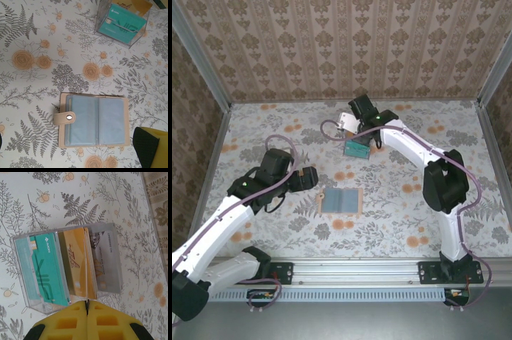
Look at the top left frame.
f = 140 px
The open card holder seen at (96,121) — how wide is it in reality? Give it in cm.
=> 10.1 centimetres
how far away is the open card holder seen at (96,121) from the bench seen at (3,87)
Give it in cm.
=> 19.0 centimetres
